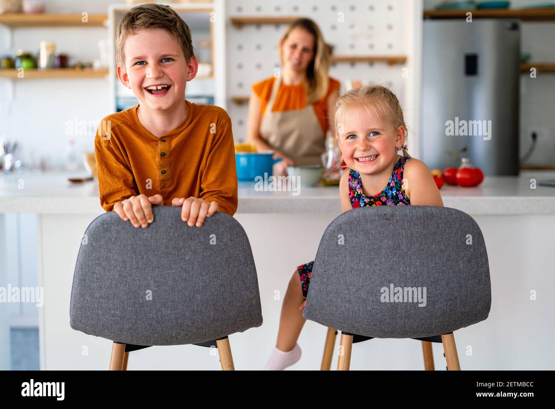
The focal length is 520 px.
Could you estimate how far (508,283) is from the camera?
151 cm

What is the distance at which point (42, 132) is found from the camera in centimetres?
357

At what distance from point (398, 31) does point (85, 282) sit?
299 centimetres

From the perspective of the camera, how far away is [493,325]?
1538 millimetres

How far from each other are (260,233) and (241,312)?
62cm

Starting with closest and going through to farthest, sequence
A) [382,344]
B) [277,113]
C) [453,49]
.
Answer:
[382,344], [277,113], [453,49]

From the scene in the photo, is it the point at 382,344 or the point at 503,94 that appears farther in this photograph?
the point at 503,94

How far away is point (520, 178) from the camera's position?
2045 millimetres

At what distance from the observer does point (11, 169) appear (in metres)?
3.24

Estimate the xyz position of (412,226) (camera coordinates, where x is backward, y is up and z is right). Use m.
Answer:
(-0.87, -0.04, 0.22)

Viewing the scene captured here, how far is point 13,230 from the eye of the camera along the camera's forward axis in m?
3.03

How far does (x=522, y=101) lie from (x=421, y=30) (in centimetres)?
98

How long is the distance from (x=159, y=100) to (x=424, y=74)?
2507mm

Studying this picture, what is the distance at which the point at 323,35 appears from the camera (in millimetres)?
3416

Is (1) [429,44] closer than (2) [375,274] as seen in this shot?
No

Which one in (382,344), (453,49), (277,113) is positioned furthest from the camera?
(453,49)

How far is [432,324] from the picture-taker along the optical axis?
924 millimetres

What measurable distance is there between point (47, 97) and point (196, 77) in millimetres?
1141

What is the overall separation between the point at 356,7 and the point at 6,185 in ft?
8.11

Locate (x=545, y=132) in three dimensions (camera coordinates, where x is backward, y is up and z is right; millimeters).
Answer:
(-3609, 496, 1843)

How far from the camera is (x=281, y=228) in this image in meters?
1.54

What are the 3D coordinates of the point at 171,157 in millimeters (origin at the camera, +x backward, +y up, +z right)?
(-1131, 102, -229)
